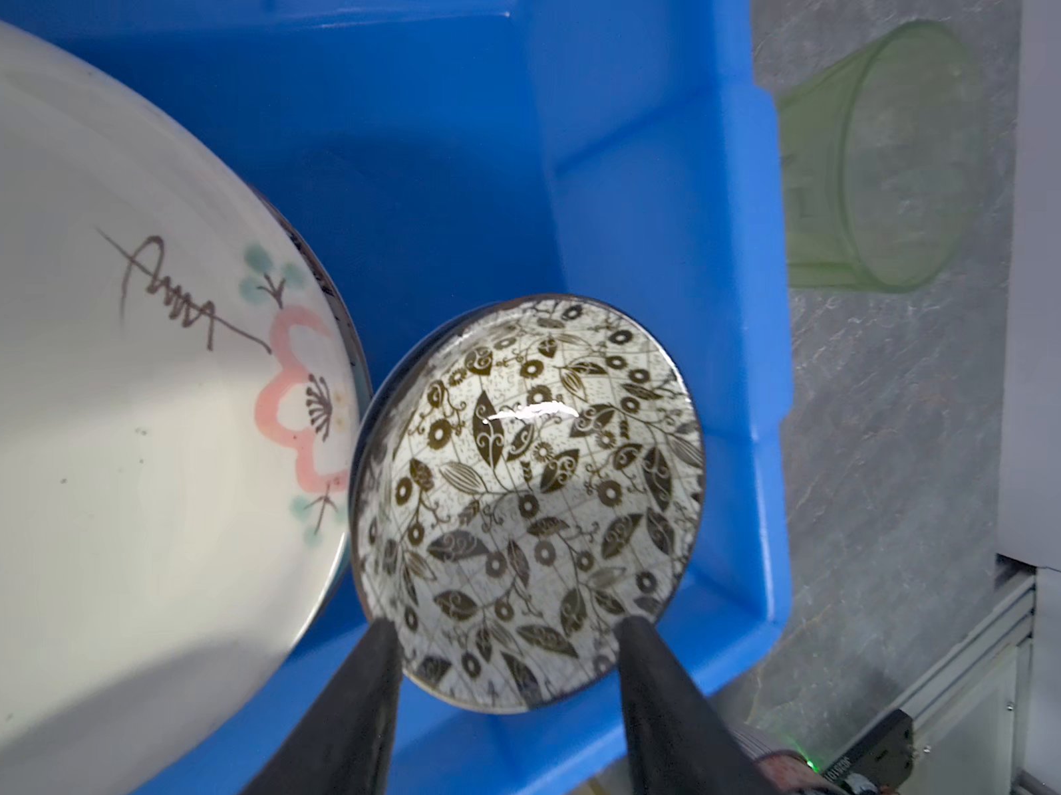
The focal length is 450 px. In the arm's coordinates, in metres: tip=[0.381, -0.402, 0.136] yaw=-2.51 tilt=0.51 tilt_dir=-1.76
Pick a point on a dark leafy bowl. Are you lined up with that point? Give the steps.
Dark leafy bowl: pixel (531, 496)
Where the gripper would land: (420, 520)
Offset right in the picture: about 0.048 m
Offset up in the picture: about -0.002 m
Picture right, in the arm's axes = (cos(yaw), sin(yaw)) = (cos(-2.51), sin(-2.51)) = (-0.807, -0.590)
Picture up, in the arm's axes = (-sin(yaw), cos(yaw)) = (0.590, -0.807)
Move = offset right * picture right + offset up * picture up = 0.048 * (-0.807, -0.590) + (-0.002) * (0.590, -0.807) = (-0.040, -0.027) m
Target = tip + move = (0.381, -0.402) + (-0.040, -0.027) = (0.341, -0.429) m
Distance to move = sqrt((-0.040)^2 + (-0.027)^2) = 0.048 m
Lined up (within 0.02 m)? 0.048 >= 0.02, so no
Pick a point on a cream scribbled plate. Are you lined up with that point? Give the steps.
Cream scribbled plate: pixel (29, 413)
Where the gripper would land: (420, 520)
Offset right in the picture: about -0.105 m
Offset up in the picture: about 0.042 m
Picture right, in the arm's axes = (cos(yaw), sin(yaw)) = (cos(-2.51), sin(-2.51)) = (-0.807, -0.590)
Picture up, in the arm's axes = (-sin(yaw), cos(yaw)) = (0.590, -0.807)
Move = offset right * picture right + offset up * picture up = -0.105 * (-0.807, -0.590) + 0.042 * (0.590, -0.807) = (0.110, 0.028) m
Target = tip + move = (0.381, -0.402) + (0.110, 0.028) = (0.491, -0.374) m
Distance to move = sqrt(0.110^2 + 0.028^2) = 0.114 m
Lined up (within 0.02 m)? 0.114 >= 0.02, so no
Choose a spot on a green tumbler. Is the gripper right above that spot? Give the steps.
Green tumbler: pixel (877, 157)
Where the gripper would land: (420, 520)
Offset right in the picture: about 0.145 m
Offset up in the picture: about 0.116 m
Picture right, in the arm's axes = (cos(yaw), sin(yaw)) = (cos(-2.51), sin(-2.51)) = (-0.807, -0.590)
Picture up, in the arm's axes = (-sin(yaw), cos(yaw)) = (0.590, -0.807)
Move = offset right * picture right + offset up * picture up = 0.145 * (-0.807, -0.590) + 0.116 * (0.590, -0.807) = (-0.049, -0.179) m
Target = tip + move = (0.381, -0.402) + (-0.049, -0.179) = (0.332, -0.581) m
Distance to move = sqrt((-0.049)^2 + (-0.179)^2) = 0.186 m
Lined up (within 0.02 m)? 0.186 >= 0.02, so no
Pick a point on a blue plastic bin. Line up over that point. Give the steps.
Blue plastic bin: pixel (651, 207)
Where the gripper would land: (420, 520)
Offset right in the picture: about 0.073 m
Offset up in the picture: about 0.099 m
Picture right, in the arm's axes = (cos(yaw), sin(yaw)) = (cos(-2.51), sin(-2.51)) = (-0.807, -0.590)
Picture up, in the arm's axes = (-sin(yaw), cos(yaw)) = (0.590, -0.807)
Move = offset right * picture right + offset up * picture up = 0.073 * (-0.807, -0.590) + 0.099 * (0.590, -0.807) = (-0.001, -0.123) m
Target = tip + move = (0.381, -0.402) + (-0.001, -0.123) = (0.380, -0.525) m
Distance to move = sqrt((-0.001)^2 + (-0.123)^2) = 0.123 m
Lined up before moving (within 0.02 m)? 0.123 >= 0.02, so no
